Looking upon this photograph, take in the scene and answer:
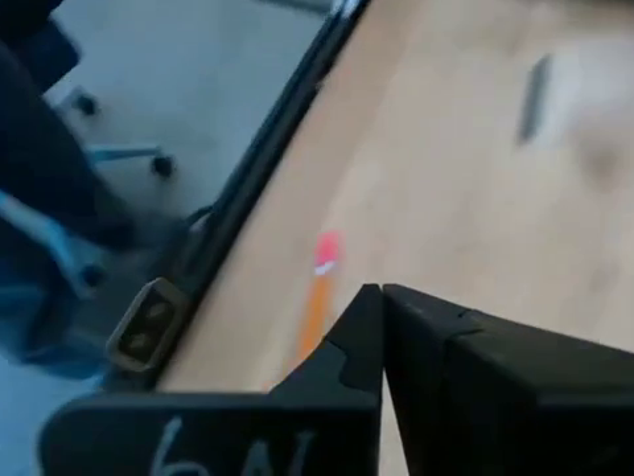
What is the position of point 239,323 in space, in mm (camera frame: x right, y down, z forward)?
(-48, 53, 271)

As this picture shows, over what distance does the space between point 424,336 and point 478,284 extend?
211mm

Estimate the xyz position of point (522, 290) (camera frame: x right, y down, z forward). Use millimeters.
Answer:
(130, 33, 263)

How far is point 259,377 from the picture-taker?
0.836 ft

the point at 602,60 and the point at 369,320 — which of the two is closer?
the point at 369,320

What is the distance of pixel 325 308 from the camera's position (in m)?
0.268

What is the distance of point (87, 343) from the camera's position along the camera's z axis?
216 millimetres

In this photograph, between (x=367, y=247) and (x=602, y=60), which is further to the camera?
(x=602, y=60)

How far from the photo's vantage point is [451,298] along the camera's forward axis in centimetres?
26.5

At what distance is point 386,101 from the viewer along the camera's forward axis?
345 mm

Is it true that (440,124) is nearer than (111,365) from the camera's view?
No

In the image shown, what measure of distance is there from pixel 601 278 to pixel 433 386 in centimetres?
25.3

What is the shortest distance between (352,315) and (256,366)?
0.611 feet

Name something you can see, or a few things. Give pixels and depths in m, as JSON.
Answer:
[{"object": "pencil", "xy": [317, 298], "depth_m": 0.272}]

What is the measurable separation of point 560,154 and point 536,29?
0.140m

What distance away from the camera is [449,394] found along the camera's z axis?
61 mm

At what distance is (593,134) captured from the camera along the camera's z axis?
0.312 m

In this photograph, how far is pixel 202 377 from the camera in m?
0.258
